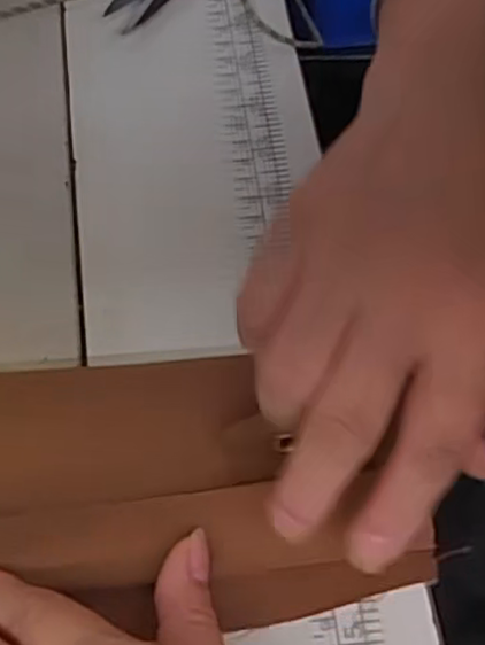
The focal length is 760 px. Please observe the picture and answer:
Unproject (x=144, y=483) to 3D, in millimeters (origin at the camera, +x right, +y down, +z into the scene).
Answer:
(-36, 58, 277)

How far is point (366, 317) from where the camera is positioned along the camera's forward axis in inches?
8.51

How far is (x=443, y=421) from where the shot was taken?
0.729 feet

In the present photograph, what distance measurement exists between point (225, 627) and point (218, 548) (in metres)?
0.03

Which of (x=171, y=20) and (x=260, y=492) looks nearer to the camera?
(x=260, y=492)

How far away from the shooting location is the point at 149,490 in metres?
0.28

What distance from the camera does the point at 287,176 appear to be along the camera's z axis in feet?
1.10

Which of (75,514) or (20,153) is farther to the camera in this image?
(20,153)

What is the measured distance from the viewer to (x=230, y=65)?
14.25 inches

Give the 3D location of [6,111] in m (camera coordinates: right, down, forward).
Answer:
(-0.114, -0.102, 0.353)

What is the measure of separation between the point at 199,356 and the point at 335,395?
95 mm

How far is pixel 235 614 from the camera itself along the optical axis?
0.26m

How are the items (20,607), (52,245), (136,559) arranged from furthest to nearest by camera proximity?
(52,245), (136,559), (20,607)

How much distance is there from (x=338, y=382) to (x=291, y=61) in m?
0.20

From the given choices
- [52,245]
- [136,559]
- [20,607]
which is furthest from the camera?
[52,245]

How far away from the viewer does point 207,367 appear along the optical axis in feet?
0.97

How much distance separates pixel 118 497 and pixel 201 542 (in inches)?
1.39

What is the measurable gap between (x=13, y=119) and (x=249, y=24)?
125 mm

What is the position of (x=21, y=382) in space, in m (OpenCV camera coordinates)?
(-0.087, 0.023, 0.291)

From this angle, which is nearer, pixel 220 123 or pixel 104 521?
pixel 104 521

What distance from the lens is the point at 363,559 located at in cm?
24.7

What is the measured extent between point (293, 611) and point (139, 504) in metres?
0.06

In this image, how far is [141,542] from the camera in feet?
0.89
